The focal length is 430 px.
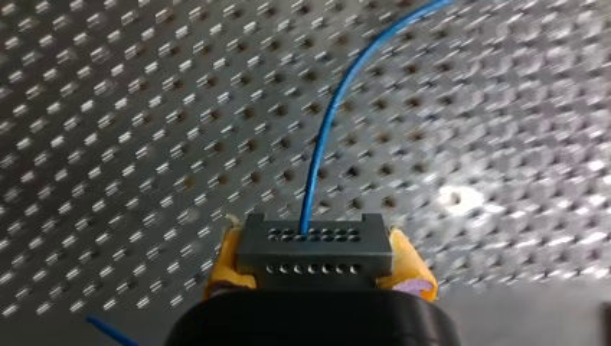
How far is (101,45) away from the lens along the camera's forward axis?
25.5 centimetres

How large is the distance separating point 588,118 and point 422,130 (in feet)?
0.326

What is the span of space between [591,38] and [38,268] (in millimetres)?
357

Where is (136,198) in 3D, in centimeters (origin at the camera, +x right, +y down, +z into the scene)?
(-10.1, 0.8, 25.7)

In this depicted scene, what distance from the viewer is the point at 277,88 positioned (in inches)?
10.12

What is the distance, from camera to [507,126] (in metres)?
0.260

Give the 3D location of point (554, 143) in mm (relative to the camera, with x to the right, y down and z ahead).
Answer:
(147, -25, 260)

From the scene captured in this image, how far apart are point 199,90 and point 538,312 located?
24.1 cm

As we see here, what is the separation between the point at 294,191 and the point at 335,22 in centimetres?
10.2

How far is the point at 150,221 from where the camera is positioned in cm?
25.8

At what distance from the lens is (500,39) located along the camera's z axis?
0.259 metres

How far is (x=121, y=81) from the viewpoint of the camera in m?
0.256

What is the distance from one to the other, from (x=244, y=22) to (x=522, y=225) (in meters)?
0.205

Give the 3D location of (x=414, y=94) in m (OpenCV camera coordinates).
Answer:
(0.064, -0.054, 0.258)

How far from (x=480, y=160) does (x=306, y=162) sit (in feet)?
0.342

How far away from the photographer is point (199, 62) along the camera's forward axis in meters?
0.256

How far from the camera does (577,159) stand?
0.261m

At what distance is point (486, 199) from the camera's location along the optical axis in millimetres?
260
